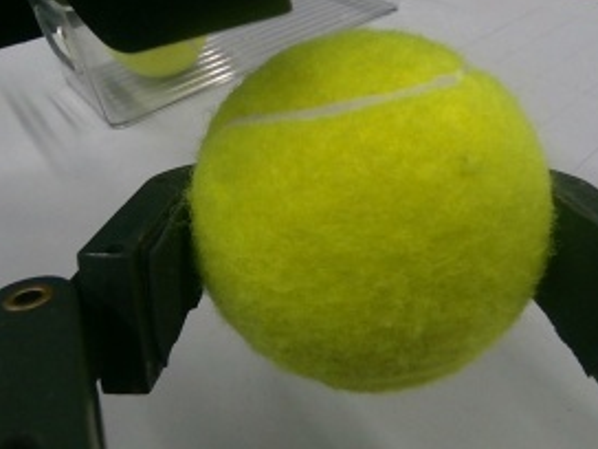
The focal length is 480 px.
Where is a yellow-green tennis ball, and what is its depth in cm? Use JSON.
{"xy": [372, 201], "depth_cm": 5.3}
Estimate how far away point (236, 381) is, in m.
0.16
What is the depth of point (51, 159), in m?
0.26
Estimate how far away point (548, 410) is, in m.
0.14
